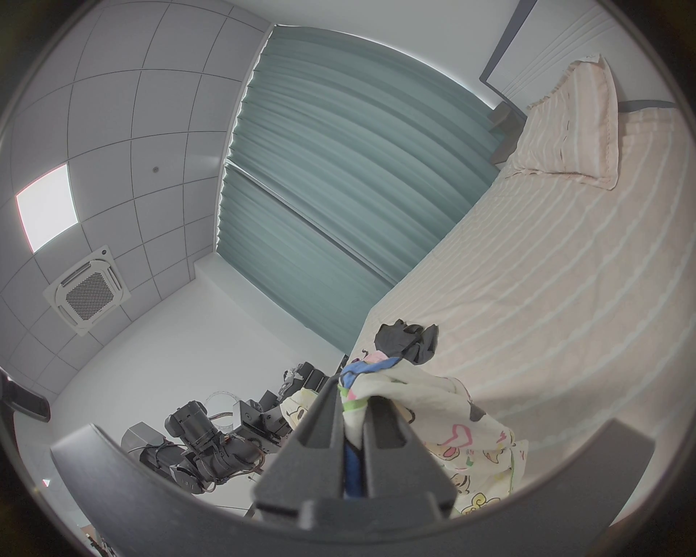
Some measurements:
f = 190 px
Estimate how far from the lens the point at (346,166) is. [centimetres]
Close to 149.8 centimetres.
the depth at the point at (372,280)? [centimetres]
That's 201.0 centimetres.
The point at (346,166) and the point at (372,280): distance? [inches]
approx 45.9 inches
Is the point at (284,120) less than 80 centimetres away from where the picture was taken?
No
